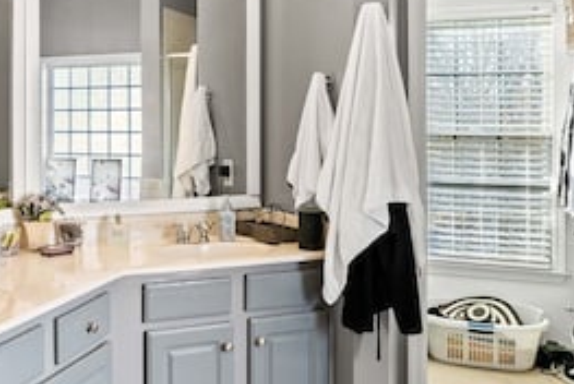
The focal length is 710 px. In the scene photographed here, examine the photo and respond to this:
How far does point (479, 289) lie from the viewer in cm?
483

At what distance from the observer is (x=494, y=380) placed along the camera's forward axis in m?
4.24

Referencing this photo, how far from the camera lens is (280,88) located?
3071 millimetres

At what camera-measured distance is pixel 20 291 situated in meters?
2.03

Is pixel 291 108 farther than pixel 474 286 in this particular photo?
No

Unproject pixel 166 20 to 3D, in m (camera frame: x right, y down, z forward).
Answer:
(-0.51, -0.73, 2.92)

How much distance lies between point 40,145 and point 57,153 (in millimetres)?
80

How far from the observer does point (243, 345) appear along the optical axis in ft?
8.67

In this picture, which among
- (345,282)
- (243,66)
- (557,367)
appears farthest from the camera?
(557,367)

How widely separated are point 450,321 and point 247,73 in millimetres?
2158

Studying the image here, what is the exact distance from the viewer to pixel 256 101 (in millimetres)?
3105

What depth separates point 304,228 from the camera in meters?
2.81

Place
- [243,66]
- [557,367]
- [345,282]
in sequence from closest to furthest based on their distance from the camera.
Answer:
[345,282] → [243,66] → [557,367]

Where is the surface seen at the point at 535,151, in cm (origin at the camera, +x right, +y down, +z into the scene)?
(150, -27, 474)

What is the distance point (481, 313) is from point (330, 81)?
91.8 inches

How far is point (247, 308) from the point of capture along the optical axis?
264 cm

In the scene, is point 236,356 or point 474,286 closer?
point 236,356

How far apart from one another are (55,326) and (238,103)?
1.41 m

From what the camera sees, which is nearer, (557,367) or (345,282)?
(345,282)

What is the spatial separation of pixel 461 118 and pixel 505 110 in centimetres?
26

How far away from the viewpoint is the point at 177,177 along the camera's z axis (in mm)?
3024

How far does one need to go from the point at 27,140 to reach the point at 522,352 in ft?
9.95

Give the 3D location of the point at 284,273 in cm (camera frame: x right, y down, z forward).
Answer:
(-2, 30, 270)
